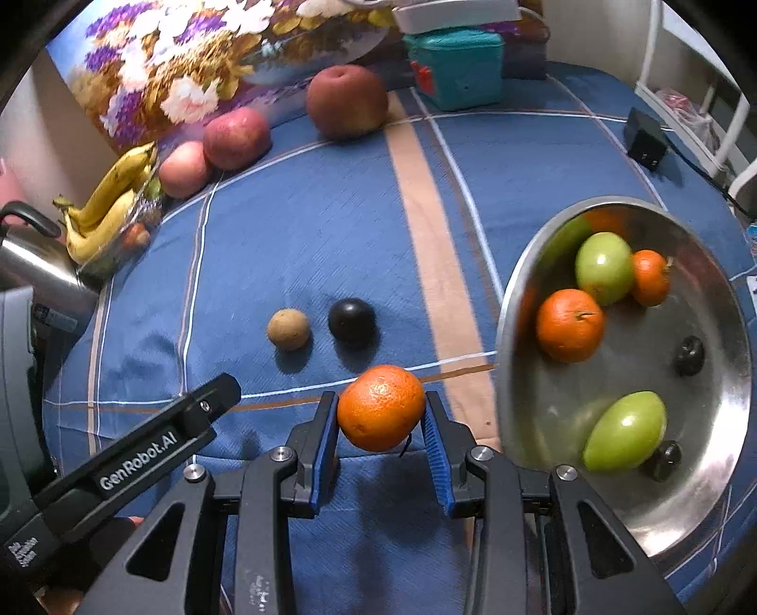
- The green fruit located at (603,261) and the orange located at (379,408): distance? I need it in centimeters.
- ~13.9 centimeters
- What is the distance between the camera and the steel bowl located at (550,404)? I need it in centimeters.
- ~13.7 centimeters
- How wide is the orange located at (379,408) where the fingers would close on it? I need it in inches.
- ~1.3 inches
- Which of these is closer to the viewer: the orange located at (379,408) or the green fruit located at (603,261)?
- the orange
